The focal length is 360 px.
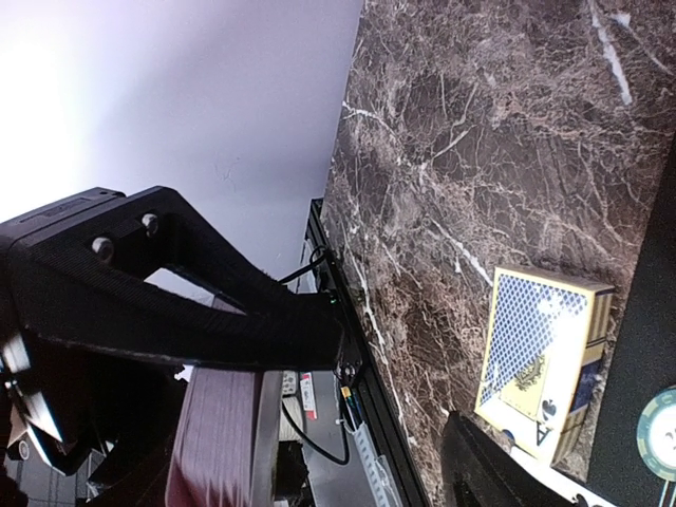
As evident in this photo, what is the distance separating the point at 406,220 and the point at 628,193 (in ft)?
0.675

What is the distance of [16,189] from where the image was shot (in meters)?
0.445

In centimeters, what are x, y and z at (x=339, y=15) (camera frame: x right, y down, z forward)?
(1.5, -32.2, 41.6)

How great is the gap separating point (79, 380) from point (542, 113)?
234 millimetres

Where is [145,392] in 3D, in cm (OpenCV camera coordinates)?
(-7.9, 6.0, 13.6)

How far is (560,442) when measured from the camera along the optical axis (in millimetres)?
132

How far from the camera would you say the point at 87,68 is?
376 mm

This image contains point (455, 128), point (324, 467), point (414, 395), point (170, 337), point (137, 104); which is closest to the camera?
point (170, 337)

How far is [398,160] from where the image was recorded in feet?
1.054

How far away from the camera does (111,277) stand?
0.068 metres

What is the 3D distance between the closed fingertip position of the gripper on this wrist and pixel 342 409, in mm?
409

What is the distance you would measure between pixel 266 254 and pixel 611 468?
2.019ft

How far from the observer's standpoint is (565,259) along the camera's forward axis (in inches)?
6.09

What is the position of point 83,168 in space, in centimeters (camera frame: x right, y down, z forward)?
(-38.3, -13.4, 46.9)

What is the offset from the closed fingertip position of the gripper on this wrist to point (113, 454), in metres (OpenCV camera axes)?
(-0.081, 0.023, 0.011)

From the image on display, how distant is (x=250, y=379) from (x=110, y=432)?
0.088 m

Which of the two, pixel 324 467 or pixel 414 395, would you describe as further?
pixel 324 467

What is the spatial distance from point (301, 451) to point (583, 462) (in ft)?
2.419

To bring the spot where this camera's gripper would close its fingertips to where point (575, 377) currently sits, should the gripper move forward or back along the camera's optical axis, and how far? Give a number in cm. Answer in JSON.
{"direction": "forward", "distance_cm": 3.3}

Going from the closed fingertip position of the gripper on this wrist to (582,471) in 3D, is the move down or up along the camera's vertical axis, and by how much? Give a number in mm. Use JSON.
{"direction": "down", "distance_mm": 59}

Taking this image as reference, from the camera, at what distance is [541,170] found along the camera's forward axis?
167mm

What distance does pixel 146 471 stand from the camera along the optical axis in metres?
0.062

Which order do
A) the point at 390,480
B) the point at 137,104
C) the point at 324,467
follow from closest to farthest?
the point at 390,480 < the point at 137,104 < the point at 324,467

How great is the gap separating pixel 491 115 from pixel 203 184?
0.459 meters

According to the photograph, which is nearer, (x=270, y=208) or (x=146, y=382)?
(x=146, y=382)

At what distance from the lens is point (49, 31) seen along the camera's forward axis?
0.322 meters

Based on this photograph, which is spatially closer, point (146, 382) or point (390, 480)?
point (146, 382)
